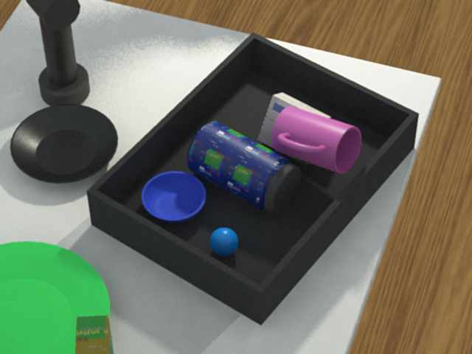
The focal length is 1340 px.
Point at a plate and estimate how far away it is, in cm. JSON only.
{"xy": [63, 143], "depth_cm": 202.4}
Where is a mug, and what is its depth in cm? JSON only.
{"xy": [316, 139], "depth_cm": 187.0}
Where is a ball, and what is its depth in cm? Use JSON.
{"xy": [223, 242], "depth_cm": 185.3}
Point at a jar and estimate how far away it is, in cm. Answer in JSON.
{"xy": [243, 167], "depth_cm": 189.0}
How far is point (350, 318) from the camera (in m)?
1.815
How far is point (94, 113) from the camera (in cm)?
203.9
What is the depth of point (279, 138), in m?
1.870
